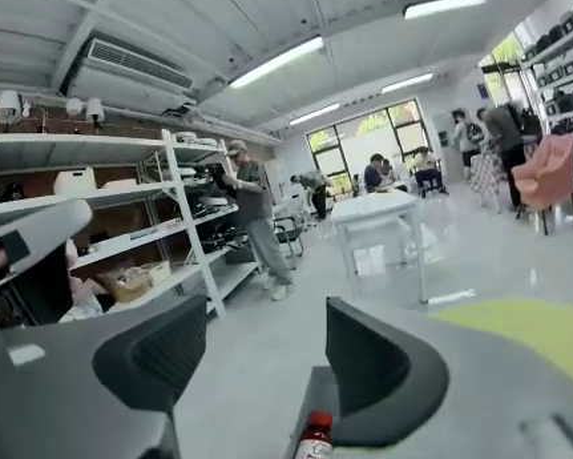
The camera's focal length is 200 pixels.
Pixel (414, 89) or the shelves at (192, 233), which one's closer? the shelves at (192, 233)
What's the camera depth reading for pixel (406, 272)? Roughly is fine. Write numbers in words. one hundred eighty-four centimetres
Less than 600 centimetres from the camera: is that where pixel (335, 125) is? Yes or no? yes
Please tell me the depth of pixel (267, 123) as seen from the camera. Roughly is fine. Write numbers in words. four hundred seven centimetres
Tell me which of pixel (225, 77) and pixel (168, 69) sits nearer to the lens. pixel (168, 69)
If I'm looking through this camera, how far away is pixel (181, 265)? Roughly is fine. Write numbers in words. one hundred ninety-two centimetres
